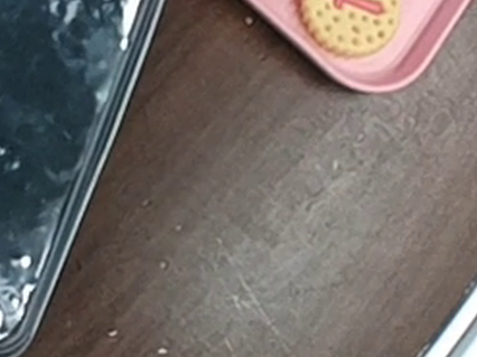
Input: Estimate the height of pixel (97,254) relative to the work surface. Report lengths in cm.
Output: Its height is 0 cm.
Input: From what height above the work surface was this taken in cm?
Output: It's 26 cm up.
